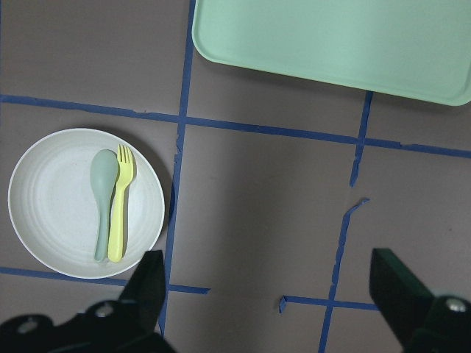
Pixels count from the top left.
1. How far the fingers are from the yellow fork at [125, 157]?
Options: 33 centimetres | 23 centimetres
33 centimetres
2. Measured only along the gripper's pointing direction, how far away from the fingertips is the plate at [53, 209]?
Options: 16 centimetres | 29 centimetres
29 centimetres
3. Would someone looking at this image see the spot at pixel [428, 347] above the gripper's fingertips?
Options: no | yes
no
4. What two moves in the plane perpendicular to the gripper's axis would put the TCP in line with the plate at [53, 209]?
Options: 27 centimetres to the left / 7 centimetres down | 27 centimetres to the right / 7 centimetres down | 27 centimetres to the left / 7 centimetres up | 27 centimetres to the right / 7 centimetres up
27 centimetres to the left / 7 centimetres down
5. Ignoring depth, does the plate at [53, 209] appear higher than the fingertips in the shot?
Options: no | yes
yes
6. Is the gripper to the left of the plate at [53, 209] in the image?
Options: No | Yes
No
